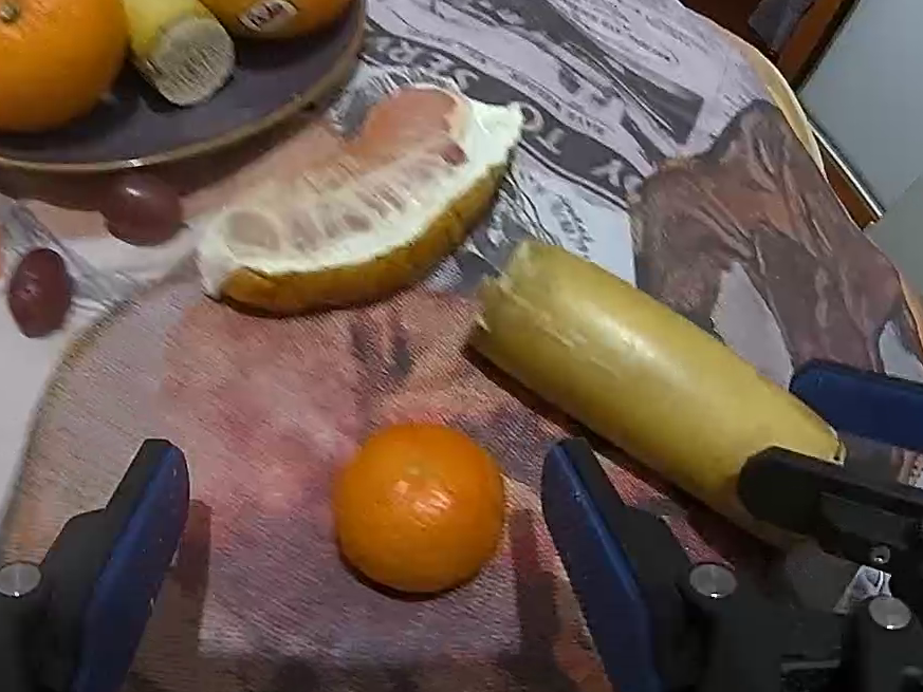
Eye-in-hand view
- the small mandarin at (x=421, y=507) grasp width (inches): 1.4
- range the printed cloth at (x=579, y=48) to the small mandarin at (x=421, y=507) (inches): 9.8
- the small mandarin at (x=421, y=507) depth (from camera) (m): 0.119
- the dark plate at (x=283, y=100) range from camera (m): 0.217
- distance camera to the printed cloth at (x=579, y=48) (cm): 28.8
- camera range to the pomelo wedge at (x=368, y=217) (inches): 7.1
